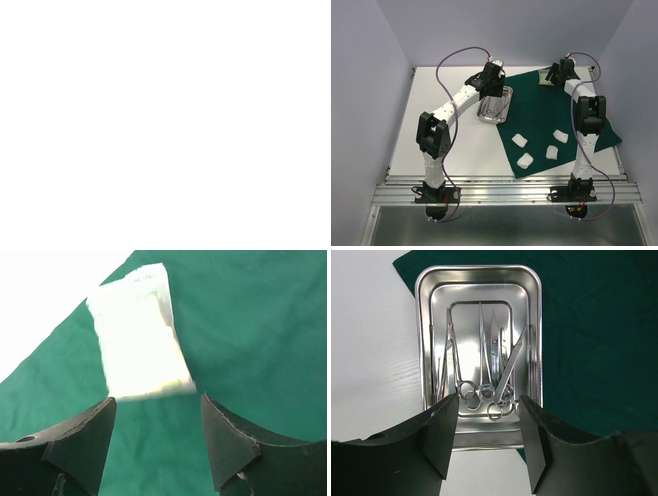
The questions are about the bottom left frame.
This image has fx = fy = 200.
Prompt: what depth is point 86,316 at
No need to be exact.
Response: 9 in

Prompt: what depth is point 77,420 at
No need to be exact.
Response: 4 in

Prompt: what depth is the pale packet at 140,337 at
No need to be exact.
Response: 8 in

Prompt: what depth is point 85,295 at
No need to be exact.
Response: 10 in

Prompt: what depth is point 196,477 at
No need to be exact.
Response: 8 in

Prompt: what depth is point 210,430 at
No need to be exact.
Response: 5 in

